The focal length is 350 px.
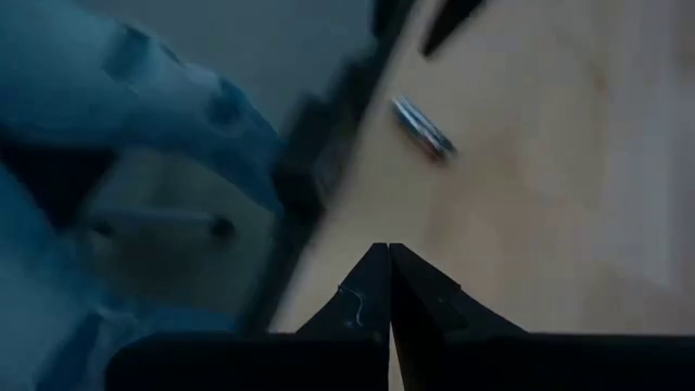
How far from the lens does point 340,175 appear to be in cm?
19.3

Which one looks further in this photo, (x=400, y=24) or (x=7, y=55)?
(x=7, y=55)

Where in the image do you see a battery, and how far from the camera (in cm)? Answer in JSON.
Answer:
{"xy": [422, 128], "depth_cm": 22.4}

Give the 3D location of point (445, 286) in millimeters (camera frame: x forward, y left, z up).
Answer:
(74, -20, -19)

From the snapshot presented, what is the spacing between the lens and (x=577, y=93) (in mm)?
241

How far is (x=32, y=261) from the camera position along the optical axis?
424 mm

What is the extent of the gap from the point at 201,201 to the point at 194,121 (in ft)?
1.776

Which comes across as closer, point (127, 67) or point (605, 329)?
point (605, 329)

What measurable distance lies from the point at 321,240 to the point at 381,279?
0.119 metres

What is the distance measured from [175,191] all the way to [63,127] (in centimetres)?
56.3

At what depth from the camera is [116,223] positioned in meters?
1.007

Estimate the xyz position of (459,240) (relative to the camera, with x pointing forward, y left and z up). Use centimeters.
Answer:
(19.8, -6.2, -2.4)

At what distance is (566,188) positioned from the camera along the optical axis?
21.2cm

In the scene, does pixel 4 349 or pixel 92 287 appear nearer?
pixel 4 349

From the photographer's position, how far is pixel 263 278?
18.4 cm

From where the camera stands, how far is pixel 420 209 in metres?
0.204

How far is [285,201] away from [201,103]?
433 millimetres

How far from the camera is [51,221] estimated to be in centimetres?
54.2
